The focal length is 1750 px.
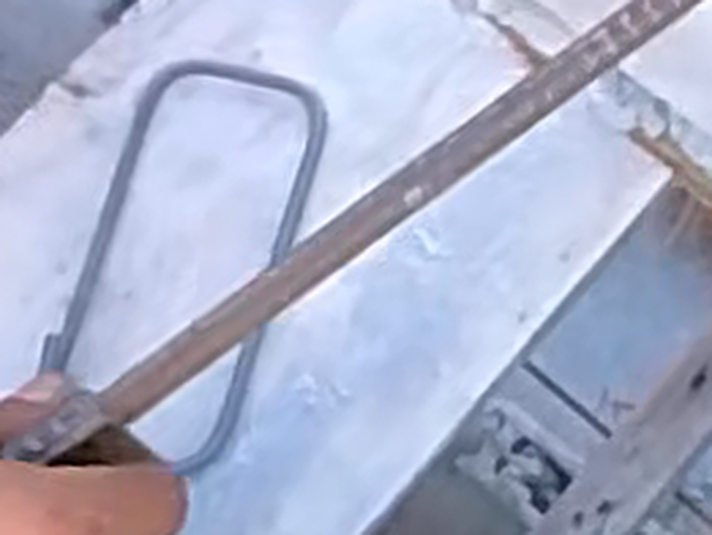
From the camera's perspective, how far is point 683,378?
49.23 inches

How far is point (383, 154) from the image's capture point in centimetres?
129.4

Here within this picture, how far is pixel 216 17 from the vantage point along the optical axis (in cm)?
135.4

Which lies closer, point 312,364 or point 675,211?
point 312,364

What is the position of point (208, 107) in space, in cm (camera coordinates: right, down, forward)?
(-10.8, -11.9, 133.0)

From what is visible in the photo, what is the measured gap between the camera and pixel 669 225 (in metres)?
2.884

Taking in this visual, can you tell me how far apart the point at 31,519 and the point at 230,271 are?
87.7cm

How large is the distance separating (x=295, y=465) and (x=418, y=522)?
171.0 centimetres

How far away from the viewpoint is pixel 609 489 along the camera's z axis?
123.0 cm

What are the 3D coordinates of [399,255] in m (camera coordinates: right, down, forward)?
(0.032, -0.009, 1.282)

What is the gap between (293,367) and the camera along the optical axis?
125.0 cm

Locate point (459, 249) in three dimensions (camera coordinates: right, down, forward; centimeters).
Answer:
(7.6, -1.3, 128.3)

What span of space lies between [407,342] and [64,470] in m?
0.825

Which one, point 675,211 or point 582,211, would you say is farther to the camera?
point 675,211

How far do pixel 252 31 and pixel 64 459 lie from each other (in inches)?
37.13

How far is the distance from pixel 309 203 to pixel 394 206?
848mm

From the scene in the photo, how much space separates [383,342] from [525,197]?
15.8 cm

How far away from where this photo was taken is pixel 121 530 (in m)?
0.428

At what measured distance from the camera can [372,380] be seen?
123.9cm

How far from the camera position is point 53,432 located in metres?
0.436
